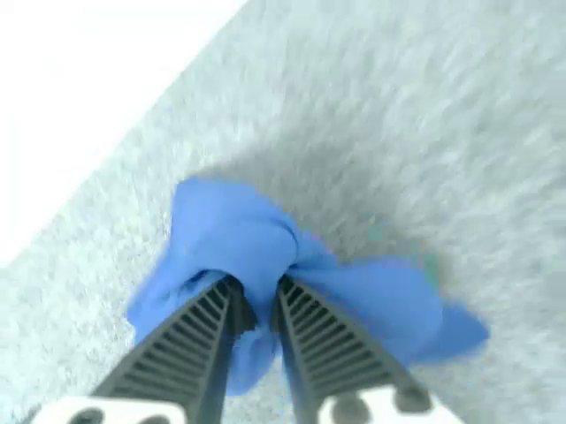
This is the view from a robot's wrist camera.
**Question:** Pixel (429,62): less than 86 cm from camera?
**Answer:** yep

**Question:** How far is pixel (193,59) from where the picture was taken (centimeters)? Tell me briefly.
**Answer:** 42.9 cm, roughly.

**Question:** Depth-wise, pixel (539,393) or pixel (291,208): which comes first? Tell me briefly.
**Answer:** Closer: pixel (539,393)

**Question:** Estimate the distance from the camera to pixel (555,61). Use centimeters. Answer in a sentence.
**Answer:** The depth is 32.5 cm.

**Question:** how far between pixel (291,208) and pixel (429,62)
Use centimeters. Answer in a sentence.
**Answer:** I'd say 17.9 cm.

**Question:** How far away does pixel (266,123) sit from the point where this was shot (centimeters)? Answer in a sentence.
**Answer:** That's 38.5 cm.

